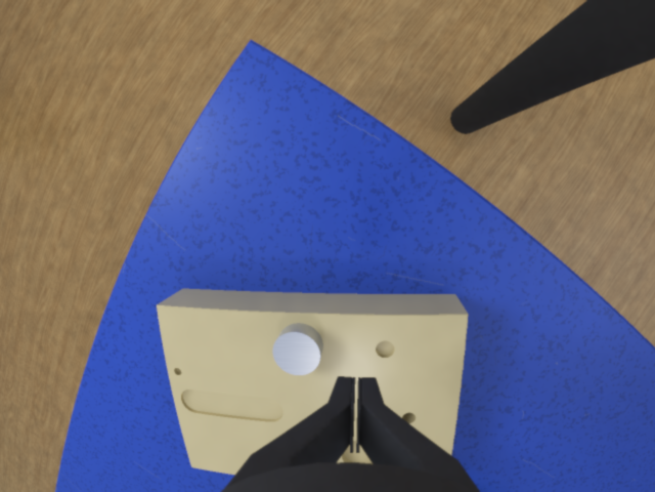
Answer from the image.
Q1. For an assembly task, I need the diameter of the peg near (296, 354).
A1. 2.7cm

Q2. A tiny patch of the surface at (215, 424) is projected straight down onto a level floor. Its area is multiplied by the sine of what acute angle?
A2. 90°

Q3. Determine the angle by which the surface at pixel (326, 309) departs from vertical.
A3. 1°

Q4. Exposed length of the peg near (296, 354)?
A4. 1.4cm

